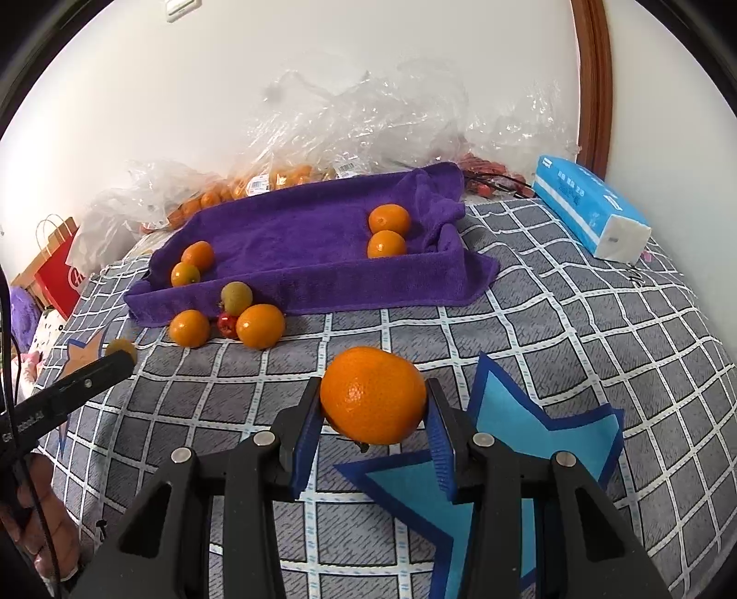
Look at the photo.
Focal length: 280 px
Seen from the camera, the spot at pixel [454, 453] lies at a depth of 7 cm.
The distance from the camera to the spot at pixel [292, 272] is 20 cm.
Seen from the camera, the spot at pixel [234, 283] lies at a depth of 19 cm.
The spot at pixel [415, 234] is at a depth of 27 cm.
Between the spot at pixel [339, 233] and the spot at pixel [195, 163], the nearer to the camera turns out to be the spot at pixel [339, 233].
